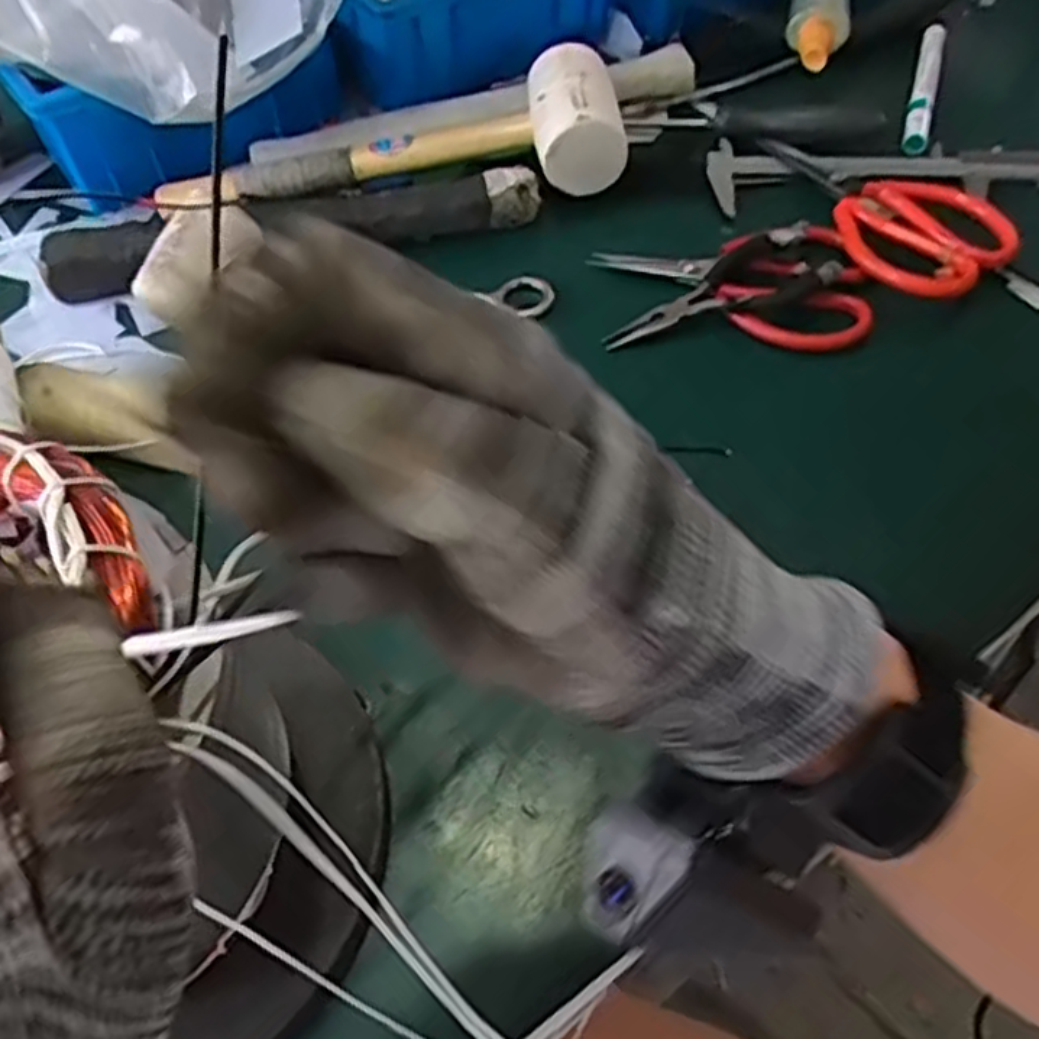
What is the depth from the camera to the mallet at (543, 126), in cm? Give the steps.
Edge pixels: (164, 212), (601, 57)
Physical span across the line of sight ≈ 28.6 cm
Span in the image = √((601 − 164)² + (212 − 57)²) = 464 px
Focal length ≈ 960 px
Distance = focal length × physical span / span in the image = 960 × 28.6 / 464 = 59.2 cm
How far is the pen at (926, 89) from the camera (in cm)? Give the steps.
Edge pixels: (936, 22), (912, 156)
Physical span across the line of sight ≈ 8.8 cm
Span in the image = √((936 − 912)² + (156 − 22)²) = 136 px
Distance = focal length × physical span / span in the image = 960 × 8.8 / 136 = 62.1 cm
